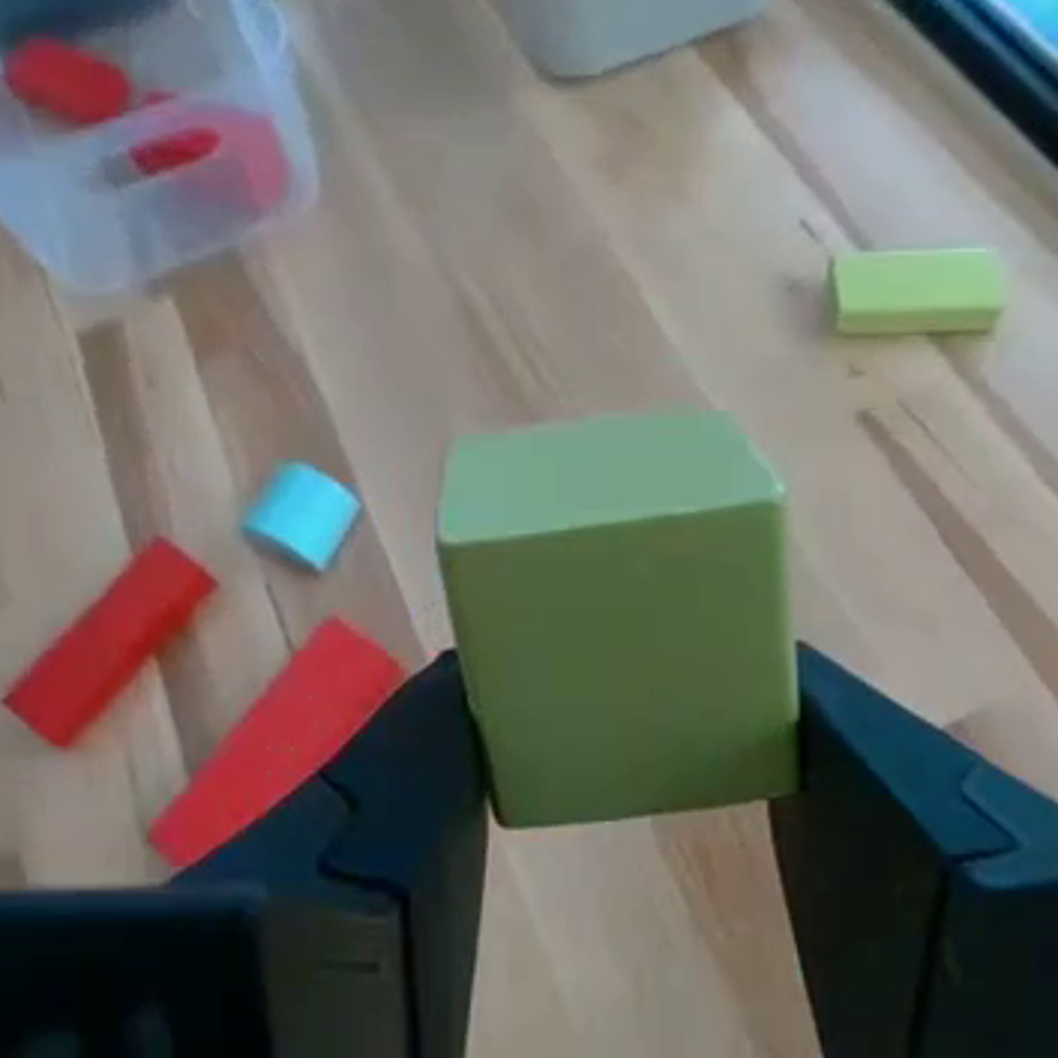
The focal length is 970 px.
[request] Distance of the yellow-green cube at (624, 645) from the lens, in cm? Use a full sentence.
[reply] From where the picture was taken, the yellow-green cube at (624, 645) is about 8.5 cm away.
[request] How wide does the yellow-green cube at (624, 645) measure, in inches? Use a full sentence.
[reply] To fit around the yellow-green cube at (624, 645), the fingers should spread 1.2 in.
